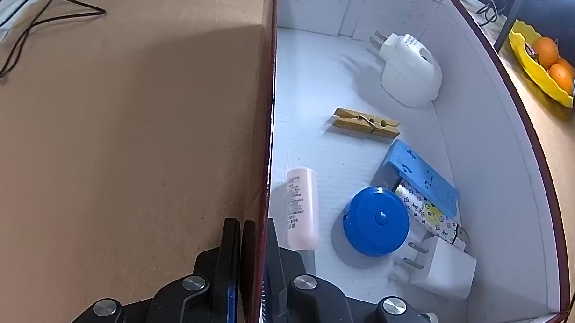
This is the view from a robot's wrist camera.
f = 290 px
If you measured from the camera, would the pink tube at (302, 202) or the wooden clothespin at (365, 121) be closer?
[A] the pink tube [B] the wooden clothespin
[A]
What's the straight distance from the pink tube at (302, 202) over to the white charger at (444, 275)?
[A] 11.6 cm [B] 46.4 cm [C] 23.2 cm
[A]
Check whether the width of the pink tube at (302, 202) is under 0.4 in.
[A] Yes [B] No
[B]
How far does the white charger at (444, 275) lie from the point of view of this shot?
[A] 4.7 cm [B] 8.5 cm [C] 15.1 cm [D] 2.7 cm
[C]
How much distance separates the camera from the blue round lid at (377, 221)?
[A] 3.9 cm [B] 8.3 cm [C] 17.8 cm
[C]
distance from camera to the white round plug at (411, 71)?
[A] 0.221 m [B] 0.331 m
[A]
